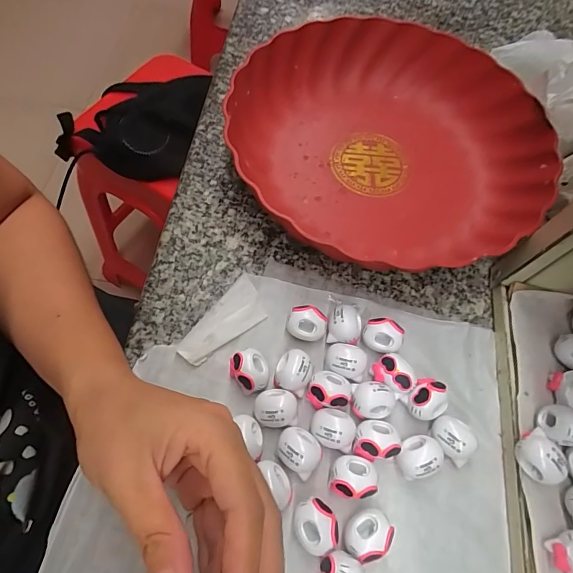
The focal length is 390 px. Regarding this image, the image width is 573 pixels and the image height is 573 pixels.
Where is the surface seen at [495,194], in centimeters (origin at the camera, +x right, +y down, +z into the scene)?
(16.7, -7.4, 32.3)

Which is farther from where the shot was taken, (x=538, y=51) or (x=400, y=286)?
(x=538, y=51)

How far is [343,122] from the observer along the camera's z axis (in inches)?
14.14

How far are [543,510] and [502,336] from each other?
10.1 cm

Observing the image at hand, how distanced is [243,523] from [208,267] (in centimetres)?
17.7

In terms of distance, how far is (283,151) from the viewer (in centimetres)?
33.3

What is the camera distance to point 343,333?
0.817ft

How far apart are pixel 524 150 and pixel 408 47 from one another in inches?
5.46

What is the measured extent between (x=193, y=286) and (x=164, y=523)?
0.157m

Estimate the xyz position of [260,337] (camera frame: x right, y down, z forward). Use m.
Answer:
(-0.017, 0.034, 0.258)

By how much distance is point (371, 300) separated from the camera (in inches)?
10.92

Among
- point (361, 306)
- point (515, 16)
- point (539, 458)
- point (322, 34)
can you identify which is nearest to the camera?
point (539, 458)

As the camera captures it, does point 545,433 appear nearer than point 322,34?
Yes

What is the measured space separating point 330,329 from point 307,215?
0.102 m

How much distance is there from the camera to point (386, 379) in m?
0.240

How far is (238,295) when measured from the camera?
0.863 ft

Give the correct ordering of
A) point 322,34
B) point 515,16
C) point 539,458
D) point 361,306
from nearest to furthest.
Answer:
point 539,458 → point 361,306 → point 322,34 → point 515,16

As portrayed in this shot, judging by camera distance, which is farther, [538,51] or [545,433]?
[538,51]

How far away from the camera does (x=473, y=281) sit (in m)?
0.298

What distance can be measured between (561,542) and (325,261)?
20.3 centimetres

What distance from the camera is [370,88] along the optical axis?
0.378 m

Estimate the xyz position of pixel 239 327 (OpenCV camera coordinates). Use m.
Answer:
(-0.031, 0.027, 0.255)

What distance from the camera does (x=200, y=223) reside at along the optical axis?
11.63 inches
